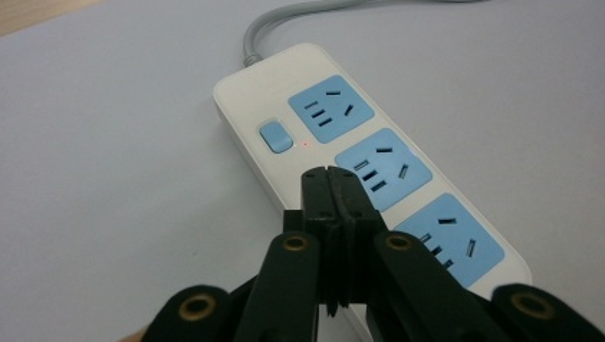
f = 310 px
Q: does the camera sit more than 0.1 meters from the power strip at pixel (371, 171)
Yes or no?
A: Yes
Q: Say whether the spot at pixel (565, 210) sits closer to the lens than the spot at pixel (119, 32) does. Yes or no?
A: Yes
Q: Which one's further back, the spot at pixel (351, 243) or the spot at pixel (112, 295)?
A: The spot at pixel (112, 295)
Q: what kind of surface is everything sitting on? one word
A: Table
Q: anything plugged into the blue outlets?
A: No, all of the blue outlets are empty.
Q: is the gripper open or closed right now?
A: The gripper is closed, with its fingertips together.
